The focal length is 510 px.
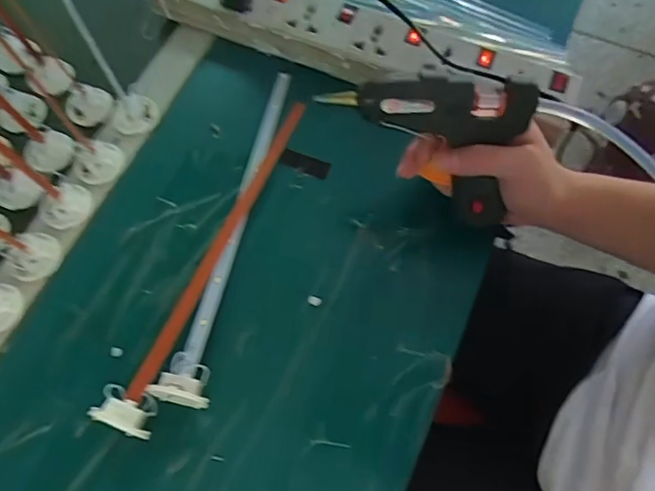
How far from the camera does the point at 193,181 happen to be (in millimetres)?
421

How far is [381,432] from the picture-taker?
349 mm

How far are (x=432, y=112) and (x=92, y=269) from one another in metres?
0.27

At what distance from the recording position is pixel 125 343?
37.1 cm

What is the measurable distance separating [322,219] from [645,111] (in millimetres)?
1069

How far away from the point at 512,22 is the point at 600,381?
1.093ft

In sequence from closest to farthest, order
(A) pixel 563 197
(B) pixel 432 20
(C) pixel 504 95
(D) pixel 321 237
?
1. (C) pixel 504 95
2. (A) pixel 563 197
3. (D) pixel 321 237
4. (B) pixel 432 20

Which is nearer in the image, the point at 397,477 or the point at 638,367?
the point at 397,477

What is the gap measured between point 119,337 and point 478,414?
374 millimetres

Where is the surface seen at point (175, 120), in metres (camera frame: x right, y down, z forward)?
(-0.130, -0.107, 0.437)

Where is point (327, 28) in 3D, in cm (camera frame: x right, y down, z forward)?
(0.0, -18.3, 43.0)

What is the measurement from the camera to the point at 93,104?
44.9 cm

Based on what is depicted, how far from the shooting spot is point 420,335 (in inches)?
14.79

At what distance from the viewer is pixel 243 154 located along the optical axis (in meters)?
0.44

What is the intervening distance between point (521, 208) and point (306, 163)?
174 millimetres

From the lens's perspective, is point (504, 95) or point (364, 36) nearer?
point (504, 95)

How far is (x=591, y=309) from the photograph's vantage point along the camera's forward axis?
1.754ft

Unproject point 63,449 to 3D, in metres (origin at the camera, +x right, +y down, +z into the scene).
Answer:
(-0.178, 0.138, 0.344)

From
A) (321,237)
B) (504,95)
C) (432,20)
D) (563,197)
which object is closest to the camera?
(504,95)

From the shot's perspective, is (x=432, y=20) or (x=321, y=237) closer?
(x=321, y=237)

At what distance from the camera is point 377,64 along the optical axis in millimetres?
426

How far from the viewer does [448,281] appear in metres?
0.38

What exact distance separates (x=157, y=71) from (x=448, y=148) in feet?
0.96
